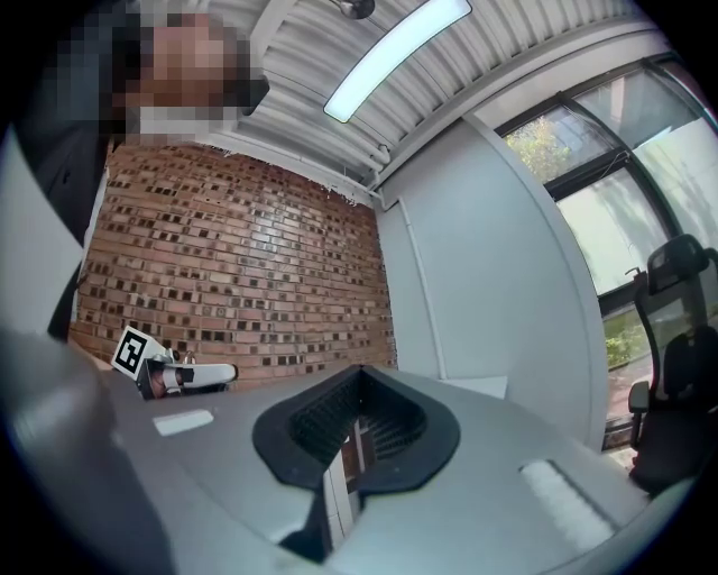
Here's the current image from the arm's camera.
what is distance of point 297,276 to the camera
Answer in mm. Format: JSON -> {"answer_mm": 1039}
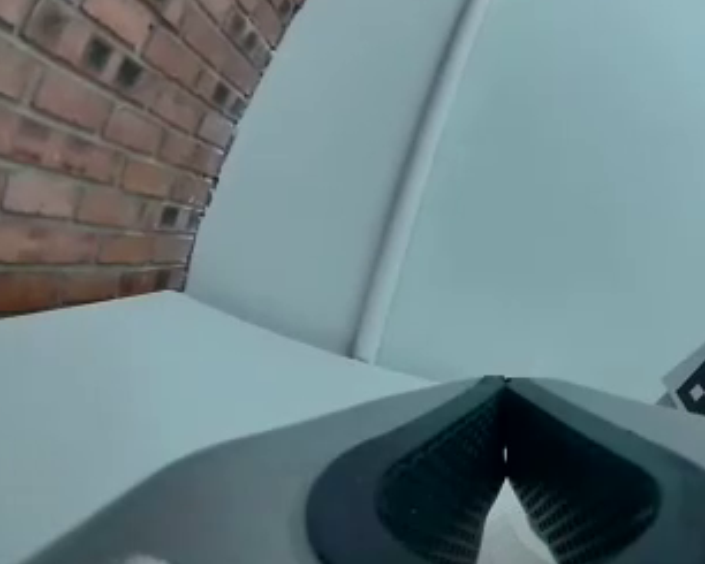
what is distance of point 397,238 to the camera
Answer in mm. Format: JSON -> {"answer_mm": 650}
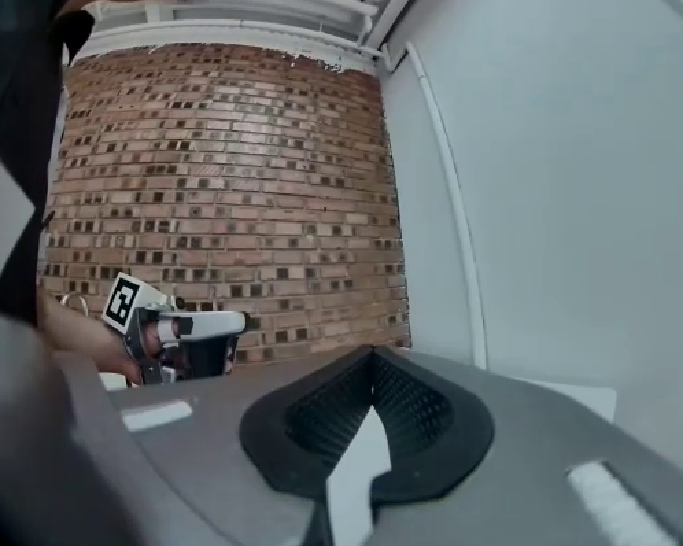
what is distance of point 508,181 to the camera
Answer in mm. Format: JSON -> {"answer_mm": 441}
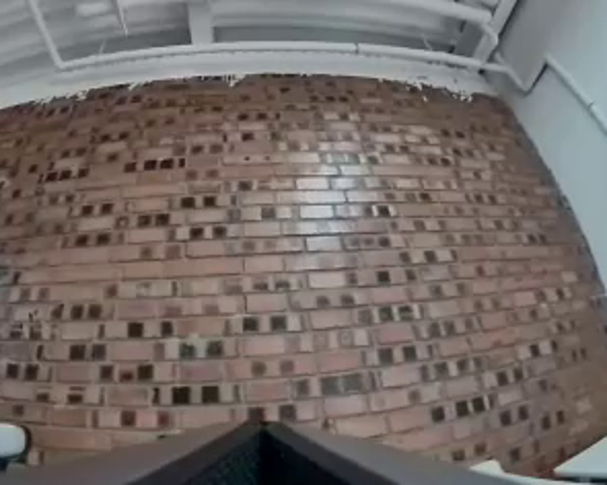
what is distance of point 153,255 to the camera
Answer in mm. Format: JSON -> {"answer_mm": 872}
